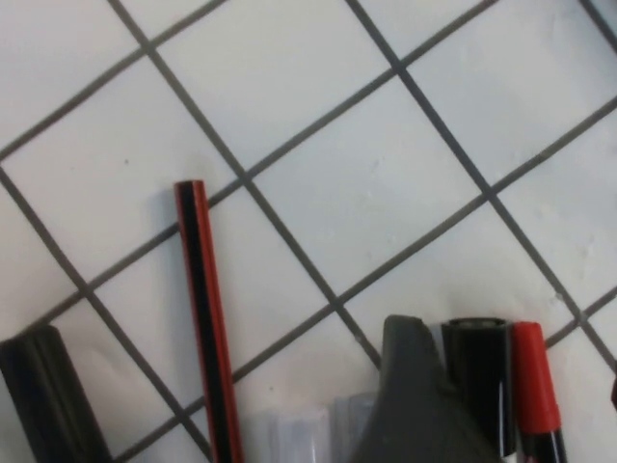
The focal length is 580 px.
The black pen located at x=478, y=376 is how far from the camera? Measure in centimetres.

I'd estimate 13.4 cm.

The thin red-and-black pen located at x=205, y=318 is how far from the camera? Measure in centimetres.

I'd estimate 14.0 cm.

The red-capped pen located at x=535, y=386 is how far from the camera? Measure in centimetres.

I'd estimate 13.8 cm.

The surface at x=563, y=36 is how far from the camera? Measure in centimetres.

I'd estimate 14.7 cm.

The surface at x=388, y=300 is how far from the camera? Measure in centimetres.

I'd estimate 14.7 cm.

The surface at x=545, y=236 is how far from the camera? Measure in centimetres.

I'd estimate 14.7 cm.

